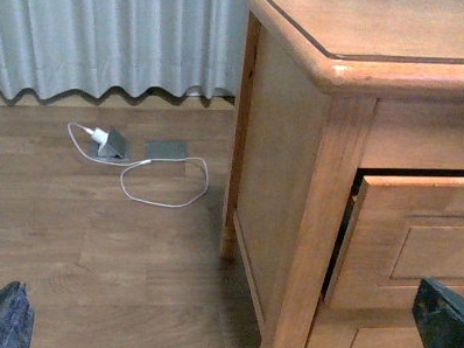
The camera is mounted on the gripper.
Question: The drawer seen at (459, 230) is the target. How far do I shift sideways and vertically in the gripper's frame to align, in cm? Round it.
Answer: 26 to the right and 16 down

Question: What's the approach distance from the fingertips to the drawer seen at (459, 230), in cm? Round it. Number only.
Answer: 28

